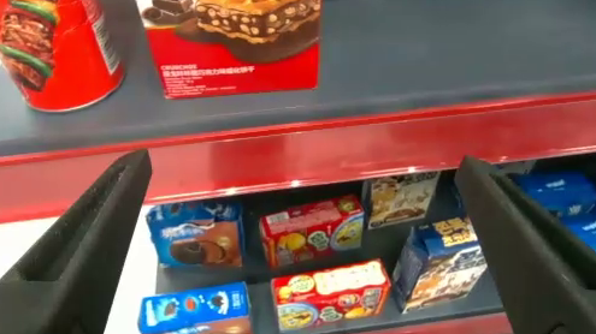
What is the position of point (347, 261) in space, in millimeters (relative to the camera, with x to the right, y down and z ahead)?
(76, 147, 609)

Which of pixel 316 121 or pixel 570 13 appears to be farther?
pixel 570 13

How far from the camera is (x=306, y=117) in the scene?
0.237 m

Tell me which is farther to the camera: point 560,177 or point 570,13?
point 560,177

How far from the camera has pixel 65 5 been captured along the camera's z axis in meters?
0.200

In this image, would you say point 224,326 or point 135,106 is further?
point 224,326

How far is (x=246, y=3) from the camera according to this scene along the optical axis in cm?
20.4

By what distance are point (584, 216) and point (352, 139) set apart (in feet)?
1.586

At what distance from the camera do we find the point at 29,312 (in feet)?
0.221

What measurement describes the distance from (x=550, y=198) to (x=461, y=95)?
1.320 feet

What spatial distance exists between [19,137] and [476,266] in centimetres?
49.9

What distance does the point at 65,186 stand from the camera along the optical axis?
0.727 ft

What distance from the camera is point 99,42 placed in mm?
226

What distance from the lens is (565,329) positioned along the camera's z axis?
8.0 centimetres

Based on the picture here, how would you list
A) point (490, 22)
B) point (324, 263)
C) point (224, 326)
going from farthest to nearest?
point (324, 263) → point (224, 326) → point (490, 22)

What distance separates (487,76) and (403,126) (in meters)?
0.069

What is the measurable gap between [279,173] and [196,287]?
402mm

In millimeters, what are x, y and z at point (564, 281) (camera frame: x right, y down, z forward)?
(54, 24, 82)

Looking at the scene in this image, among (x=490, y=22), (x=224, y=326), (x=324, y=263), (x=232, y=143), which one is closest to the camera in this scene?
(x=232, y=143)

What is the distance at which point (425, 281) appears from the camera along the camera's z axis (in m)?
0.499

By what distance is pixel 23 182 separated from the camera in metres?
0.216

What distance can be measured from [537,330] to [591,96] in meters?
0.225

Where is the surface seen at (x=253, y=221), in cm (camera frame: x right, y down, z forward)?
(-7.3, 8.9, 63.0)
